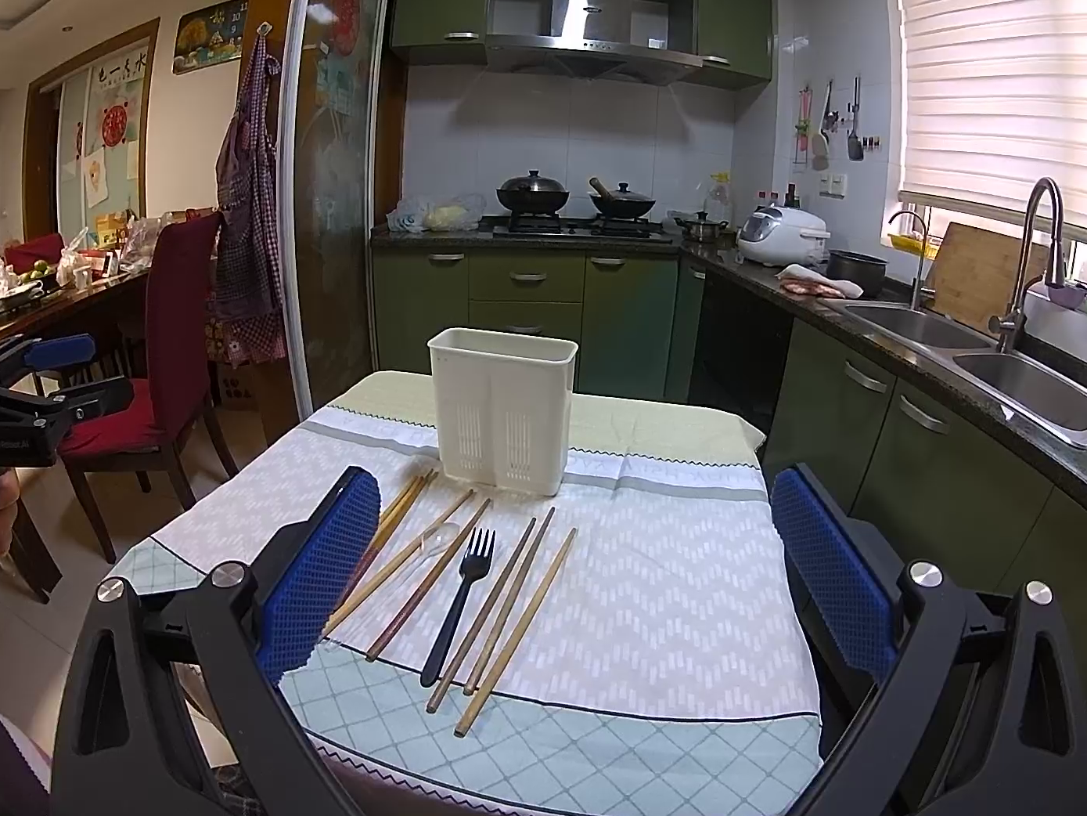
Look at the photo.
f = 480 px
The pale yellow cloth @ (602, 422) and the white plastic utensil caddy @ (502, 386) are 9 inches apart.
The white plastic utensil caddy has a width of 5 inches.
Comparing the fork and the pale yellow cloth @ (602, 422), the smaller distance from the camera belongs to the fork.
